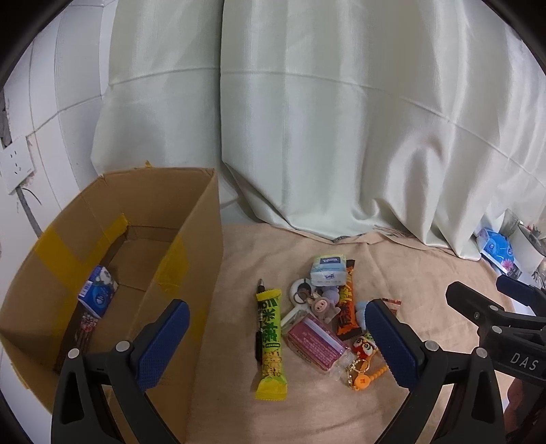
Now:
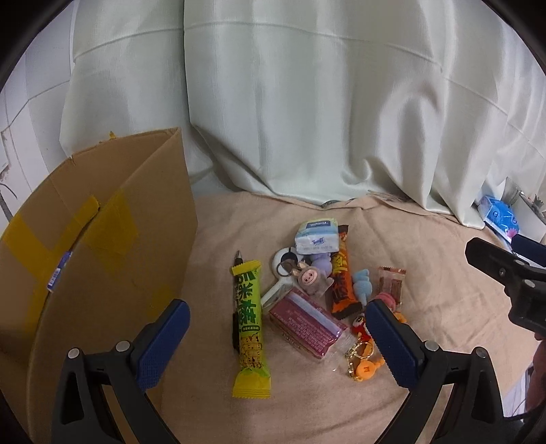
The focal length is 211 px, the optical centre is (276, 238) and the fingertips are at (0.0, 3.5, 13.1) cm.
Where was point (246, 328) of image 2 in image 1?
[269, 344]
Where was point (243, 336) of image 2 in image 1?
[266, 351]
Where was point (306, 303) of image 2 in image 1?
[317, 327]
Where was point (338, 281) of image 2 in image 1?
[343, 309]
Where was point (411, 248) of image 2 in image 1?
[409, 281]
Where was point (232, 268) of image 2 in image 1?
[257, 295]
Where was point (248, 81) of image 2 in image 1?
[278, 129]
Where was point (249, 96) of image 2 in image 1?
[277, 143]
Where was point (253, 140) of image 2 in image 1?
[277, 182]
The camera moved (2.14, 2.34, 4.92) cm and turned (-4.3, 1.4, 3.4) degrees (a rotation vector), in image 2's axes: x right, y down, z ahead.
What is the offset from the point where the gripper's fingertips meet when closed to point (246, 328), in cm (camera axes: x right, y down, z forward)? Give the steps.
Same point in image 1: (269, 344)
Lens distortion: small
Without the rotation = (269, 344) rotated by (4.3, -1.4, -3.4) degrees = (270, 325)
Parallax in x = 270 - 246 = 24 px
Pixels from centre = 270 - 276 = -6 px
Depth = (focal length · move right - pixels from centre · move ahead) / parallax = (211 · 2.14 - (-6) · 4.92) / 24 = (451.54 - (-29.52)) / 24 = 481.06 / 24 = 20.0 cm
Right of the camera ≈ -3.0 cm
Down from the camera ≈ 9.2 cm
Offset = (right, down, depth) - fingertips = (-3.0, 9.2, 20.0) - (0.0, 3.5, 13.1) = (-3.0, 5.7, 6.9) cm
Between the fingers? no
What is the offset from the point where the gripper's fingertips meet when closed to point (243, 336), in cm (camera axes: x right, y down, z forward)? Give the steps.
Same point in image 1: (266, 351)
Lens distortion: too large to triangulate
Depth by eye ≈ 18.7 cm
Right of the camera ≈ -3.2 cm
Down from the camera ≈ 9.4 cm
Offset = (right, down, depth) - fingertips = (-3.2, 9.4, 18.7) - (0.0, 3.5, 13.1) = (-3.2, 5.9, 5.6) cm
Between the fingers? no
